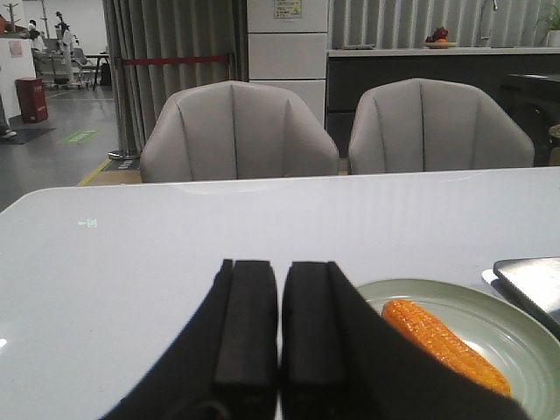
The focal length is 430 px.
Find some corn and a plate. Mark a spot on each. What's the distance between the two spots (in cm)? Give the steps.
Corn: at (409, 318), depth ≈ 36.5 cm
Plate: at (500, 332), depth ≈ 39.7 cm
Gap across the image ≈ 9.6 cm
Depth gap = 39.7 - 36.5 = 3.2 cm
Total distance = √(gap across the image² + depth gap²) = √(9.6² + 3.2²) = 10.1 cm
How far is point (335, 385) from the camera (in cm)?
7.6
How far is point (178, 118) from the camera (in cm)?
107.4
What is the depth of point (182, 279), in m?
0.513
